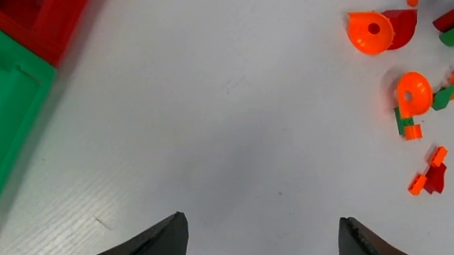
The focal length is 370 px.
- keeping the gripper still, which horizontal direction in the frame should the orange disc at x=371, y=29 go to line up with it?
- Left.
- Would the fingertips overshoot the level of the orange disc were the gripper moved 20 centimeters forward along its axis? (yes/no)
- No.
